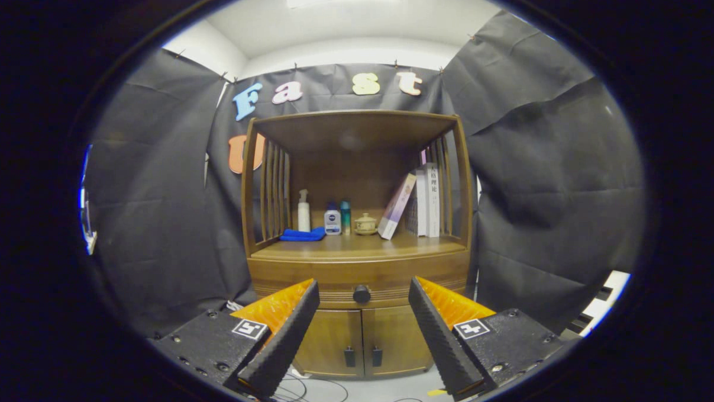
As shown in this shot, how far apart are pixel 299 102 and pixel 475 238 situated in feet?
5.407

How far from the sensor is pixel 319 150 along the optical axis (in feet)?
2.416

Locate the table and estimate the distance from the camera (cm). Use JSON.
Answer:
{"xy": [361, 245], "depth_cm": 56.8}

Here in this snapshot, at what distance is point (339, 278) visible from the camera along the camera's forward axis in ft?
1.374

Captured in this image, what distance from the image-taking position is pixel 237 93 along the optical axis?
1084 mm

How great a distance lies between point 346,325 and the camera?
38.7cm

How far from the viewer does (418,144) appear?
701 millimetres

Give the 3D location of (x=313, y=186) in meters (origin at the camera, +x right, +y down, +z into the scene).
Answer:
(-0.184, -0.069, 0.795)

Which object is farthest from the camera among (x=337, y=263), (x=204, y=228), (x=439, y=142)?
(x=204, y=228)

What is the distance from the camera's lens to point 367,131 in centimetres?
57.2

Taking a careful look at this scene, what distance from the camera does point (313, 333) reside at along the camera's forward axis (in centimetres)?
38.2

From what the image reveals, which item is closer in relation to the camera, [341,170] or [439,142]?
[439,142]

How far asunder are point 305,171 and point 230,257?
985mm

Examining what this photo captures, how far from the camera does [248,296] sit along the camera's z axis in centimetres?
107.5

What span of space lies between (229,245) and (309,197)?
0.875 m

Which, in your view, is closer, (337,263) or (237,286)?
(337,263)

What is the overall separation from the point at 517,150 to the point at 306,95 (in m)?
1.477

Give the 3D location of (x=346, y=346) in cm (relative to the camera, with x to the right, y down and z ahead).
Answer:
(-3.8, 47.4, 38.6)
